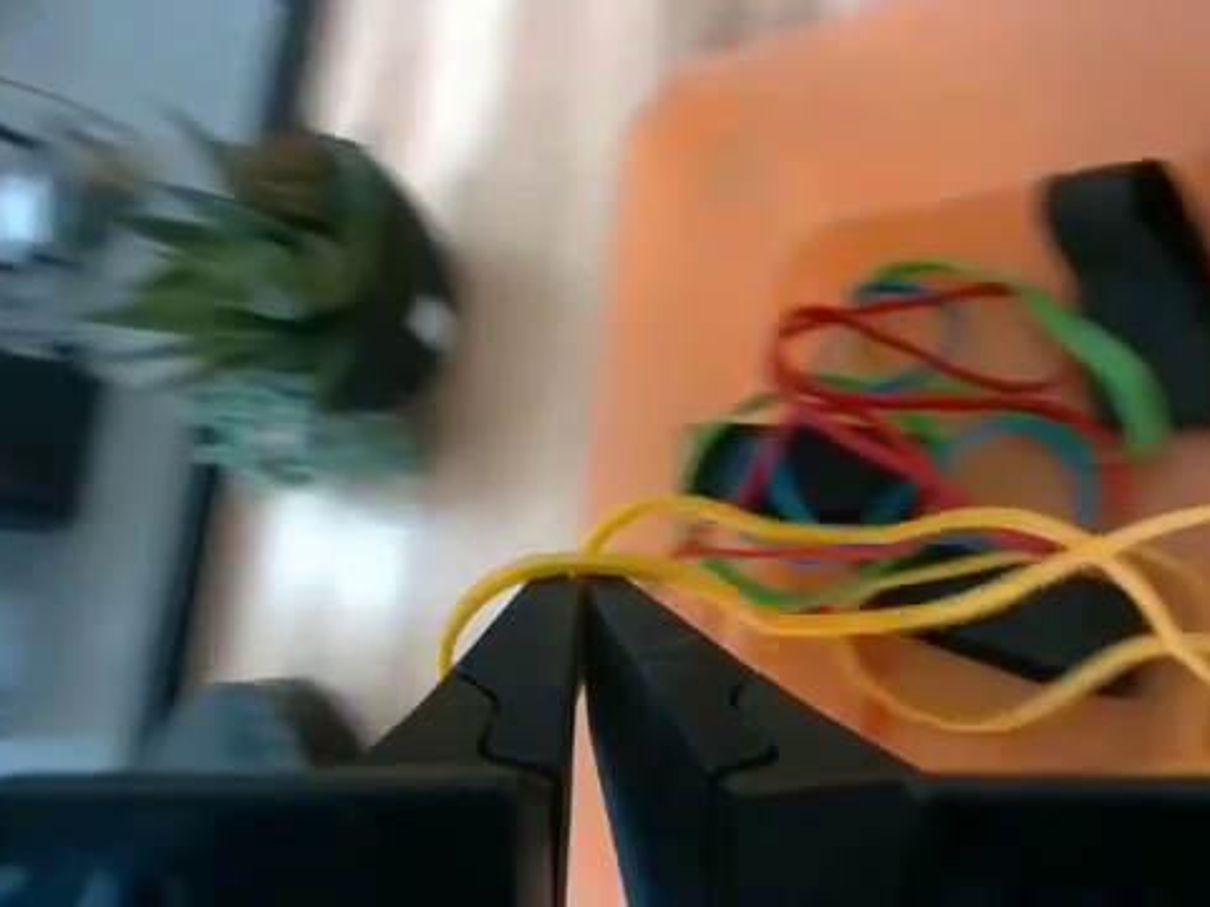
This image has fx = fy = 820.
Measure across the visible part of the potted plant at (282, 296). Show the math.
True span ≈ 11.9 cm
Endpoints: (229, 464), (333, 140)
Span in the image = sqrt((333 - 229)^2 + (464 - 140)^2) = 340 px
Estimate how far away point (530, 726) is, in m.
0.065
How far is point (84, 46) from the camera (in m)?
3.134
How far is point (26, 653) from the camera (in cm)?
248.6
